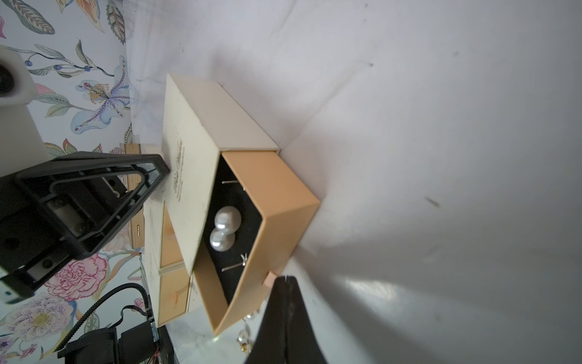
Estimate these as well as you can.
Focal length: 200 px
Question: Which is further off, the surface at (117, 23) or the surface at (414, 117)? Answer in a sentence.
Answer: Of the surface at (117, 23) and the surface at (414, 117), the one farther from the camera is the surface at (117, 23).

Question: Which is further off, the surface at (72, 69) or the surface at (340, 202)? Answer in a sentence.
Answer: Of the surface at (72, 69) and the surface at (340, 202), the one farther from the camera is the surface at (72, 69).

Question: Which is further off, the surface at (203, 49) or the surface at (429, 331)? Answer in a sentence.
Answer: Of the surface at (203, 49) and the surface at (429, 331), the one farther from the camera is the surface at (203, 49).

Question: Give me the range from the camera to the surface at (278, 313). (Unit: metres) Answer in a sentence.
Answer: The scene depth at the surface at (278, 313) is 0.072 meters.

